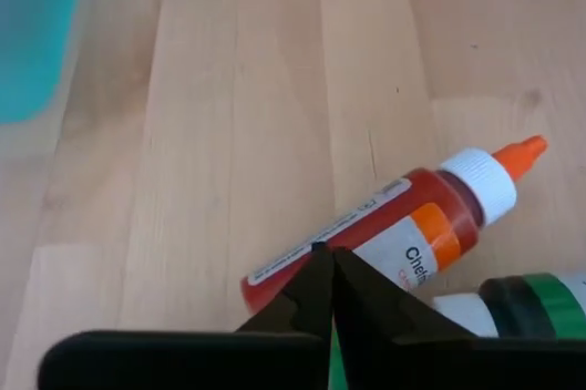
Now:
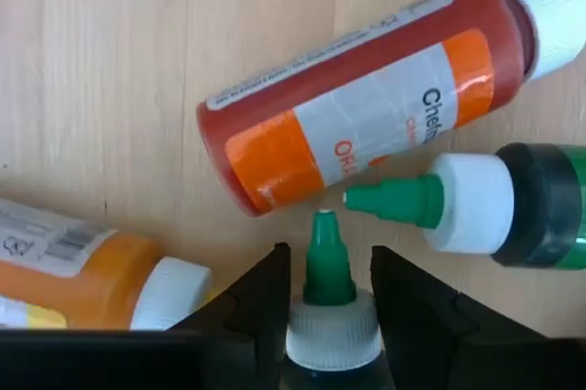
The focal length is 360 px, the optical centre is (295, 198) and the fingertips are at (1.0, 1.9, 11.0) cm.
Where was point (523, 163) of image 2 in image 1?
[499, 295]
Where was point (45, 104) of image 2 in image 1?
[125, 284]
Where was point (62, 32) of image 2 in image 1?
[143, 233]
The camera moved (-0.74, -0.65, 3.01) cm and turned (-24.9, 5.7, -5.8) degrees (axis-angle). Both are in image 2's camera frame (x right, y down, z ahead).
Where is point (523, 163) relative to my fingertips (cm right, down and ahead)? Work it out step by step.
Same point in image 1: (499, 295)
Lens distortion: small
With the camera's turn undone = (499, 295) rotated by (24.9, -5.7, 5.8) degrees = (446, 152)
Parallax in x = 446 − 523 = -77 px
Pixels from centre = 446 − 295 = 151 px
Depth = (focal length × move right − pixels from centre × move ahead) ÷ parallax = (360 × (-0.74) − 151 × 3.01) ÷ (-77) = (-266.4 − 454.51) ÷ (-77) = -720.91 ÷ (-77) = 9.4 cm
Right of the camera = (x − centre x) × depth ÷ focal length = (523 − 295) × 9.4 ÷ 360 = 6.0 cm
Down from the camera = (y − centre y) × depth ÷ focal length = (163 − 198) × 9.4 ÷ 360 = -0.9 cm
From the fingertips = (right, down, depth) − fingertips = (6.0, -0.9, 9.4) − (1.0, 1.9, 11.0) = (5.0, -2.8, -1.6) cm
If I closed now, would that point be between the fingertips? no
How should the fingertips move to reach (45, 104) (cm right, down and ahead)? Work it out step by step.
Same point in image 1: (125, 284)
Lens distortion: small
With the camera's turn undone = (125, 284) rotated by (24.9, -5.7, 5.8) degrees = (78, 105)
Parallax in x = 78 − 45 = 33 px
Pixels from centre = 78 − 295 = -217 px
Depth = (focal length × move right − pixels from centre × move ahead) ÷ parallax = (360 × (-0.74) − (-217) × 3.01) ÷ 33 = (-266.4 − (-653.17)) ÷ 33 = 386.77 ÷ 33 = 11.7 cm
Right of the camera = (x − centre x) × depth ÷ focal length = (45 − 295) × 11.7 ÷ 360 = -8.1 cm
Down from the camera = (y − centre y) × depth ÷ focal length = (104 − 198) × 11.7 ÷ 360 = -3.1 cm
From the fingertips = (right, down, depth) − fingertips = (-8.1, -3.1, 11.7) − (1.0, 1.9, 11.0) = (-9.1, -5.0, 0.7) cm
If I closed now, would that point be between the fingertips? no
